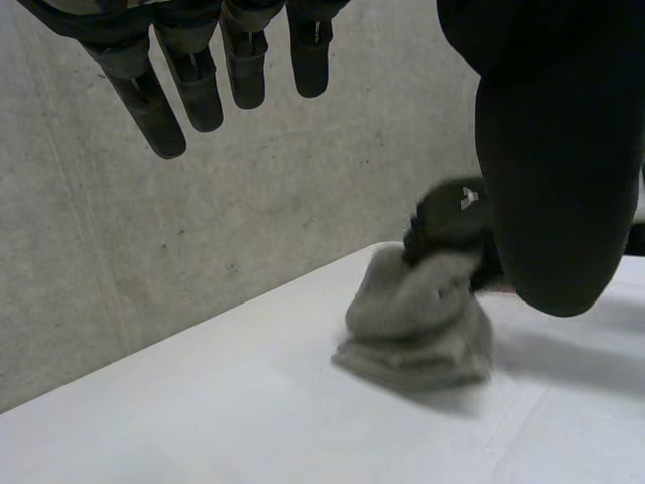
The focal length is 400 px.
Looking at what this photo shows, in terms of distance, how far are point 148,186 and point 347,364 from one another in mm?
424

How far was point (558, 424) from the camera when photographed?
1.122 feet

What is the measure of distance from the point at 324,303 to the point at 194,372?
248 mm

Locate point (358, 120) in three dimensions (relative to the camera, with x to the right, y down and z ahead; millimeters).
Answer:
(85, -304, 962)

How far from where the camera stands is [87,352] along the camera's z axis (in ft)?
1.95

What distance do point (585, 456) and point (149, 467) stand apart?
1.248ft

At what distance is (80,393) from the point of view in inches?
21.28

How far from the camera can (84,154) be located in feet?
1.88

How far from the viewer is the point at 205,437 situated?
1.327ft

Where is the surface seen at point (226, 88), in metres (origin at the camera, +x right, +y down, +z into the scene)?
(-0.176, -0.285, 0.715)

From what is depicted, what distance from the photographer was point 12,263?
52.4 centimetres

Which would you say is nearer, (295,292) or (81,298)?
(81,298)

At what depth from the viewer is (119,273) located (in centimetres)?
61.7

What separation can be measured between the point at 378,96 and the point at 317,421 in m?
0.84

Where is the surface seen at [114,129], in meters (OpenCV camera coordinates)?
(-0.318, -0.176, 0.598)

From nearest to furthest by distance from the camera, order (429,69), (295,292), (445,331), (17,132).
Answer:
1. (445,331)
2. (17,132)
3. (295,292)
4. (429,69)

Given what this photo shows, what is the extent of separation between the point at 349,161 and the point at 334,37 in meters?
0.28

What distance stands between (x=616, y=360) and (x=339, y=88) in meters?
0.75

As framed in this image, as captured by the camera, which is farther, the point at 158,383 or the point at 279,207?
the point at 279,207

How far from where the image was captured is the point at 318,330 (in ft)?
1.95

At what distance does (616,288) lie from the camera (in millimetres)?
558

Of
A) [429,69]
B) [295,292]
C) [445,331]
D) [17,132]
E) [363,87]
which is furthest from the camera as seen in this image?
[429,69]

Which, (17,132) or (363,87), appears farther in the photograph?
(363,87)
